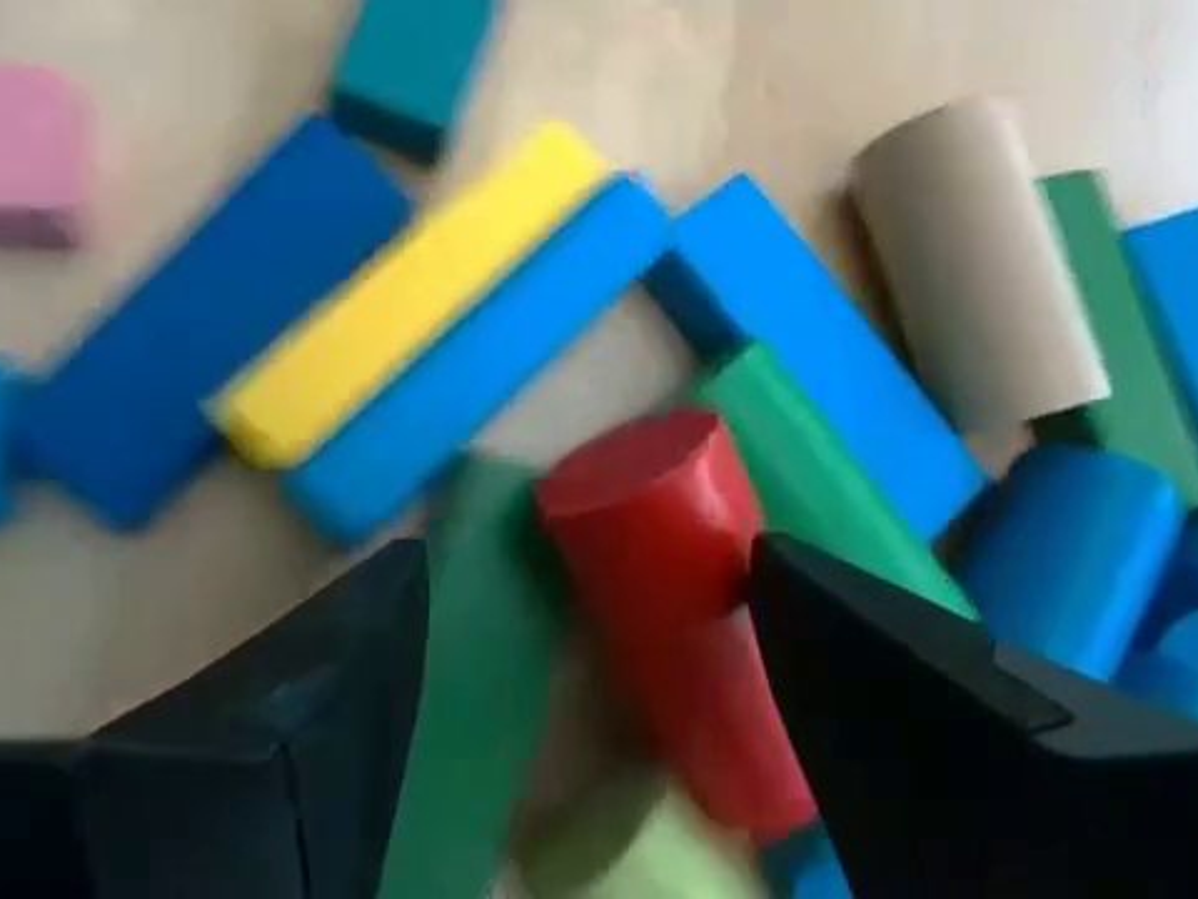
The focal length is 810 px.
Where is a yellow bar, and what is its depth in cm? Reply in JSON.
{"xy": [335, 360], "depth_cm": 12.1}
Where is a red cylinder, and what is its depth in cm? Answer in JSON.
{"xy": [645, 498], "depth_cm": 10.6}
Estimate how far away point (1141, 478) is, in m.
0.147
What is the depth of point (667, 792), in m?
0.121
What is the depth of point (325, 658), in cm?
7.2
